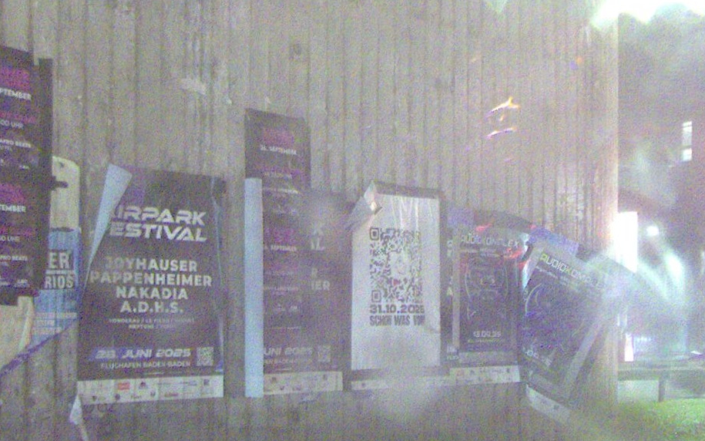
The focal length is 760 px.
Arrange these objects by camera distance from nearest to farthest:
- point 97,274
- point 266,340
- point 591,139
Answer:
point 97,274, point 266,340, point 591,139

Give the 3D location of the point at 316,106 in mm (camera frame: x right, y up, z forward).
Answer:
(-167, 466, 3352)

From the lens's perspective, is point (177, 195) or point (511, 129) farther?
point (511, 129)

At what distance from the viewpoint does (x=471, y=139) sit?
3999mm

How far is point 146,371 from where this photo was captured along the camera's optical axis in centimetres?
272

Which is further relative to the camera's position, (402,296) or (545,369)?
(545,369)

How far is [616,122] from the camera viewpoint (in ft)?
16.1

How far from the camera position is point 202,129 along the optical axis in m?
2.97

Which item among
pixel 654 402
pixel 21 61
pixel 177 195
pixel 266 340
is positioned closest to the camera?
pixel 21 61

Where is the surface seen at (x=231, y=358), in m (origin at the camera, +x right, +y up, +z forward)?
(-0.48, -0.53, 2.96)

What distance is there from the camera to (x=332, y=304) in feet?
10.7

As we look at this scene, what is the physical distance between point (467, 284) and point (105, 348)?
6.36 ft

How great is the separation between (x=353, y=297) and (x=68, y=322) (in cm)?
132

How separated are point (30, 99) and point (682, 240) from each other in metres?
48.4

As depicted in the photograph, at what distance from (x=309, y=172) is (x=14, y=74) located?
1.28 metres

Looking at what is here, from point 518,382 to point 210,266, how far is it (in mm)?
1915

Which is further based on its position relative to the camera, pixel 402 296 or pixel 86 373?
pixel 402 296

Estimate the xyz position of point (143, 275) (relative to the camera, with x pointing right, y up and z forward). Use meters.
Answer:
(-0.78, -0.19, 2.76)

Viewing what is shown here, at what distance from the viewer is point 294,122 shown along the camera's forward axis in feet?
10.7

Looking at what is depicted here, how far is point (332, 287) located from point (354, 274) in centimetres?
16

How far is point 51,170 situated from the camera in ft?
8.39

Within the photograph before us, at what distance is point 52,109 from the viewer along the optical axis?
258cm

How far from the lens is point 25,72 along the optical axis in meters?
2.50
